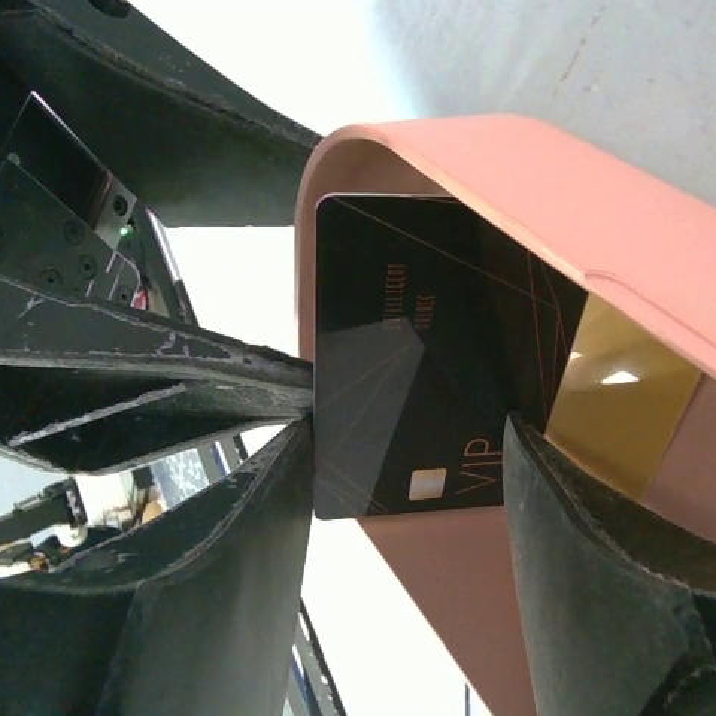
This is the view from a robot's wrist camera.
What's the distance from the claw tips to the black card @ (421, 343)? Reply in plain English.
The distance separating the black card @ (421, 343) from the fingertips is 2.6 cm.
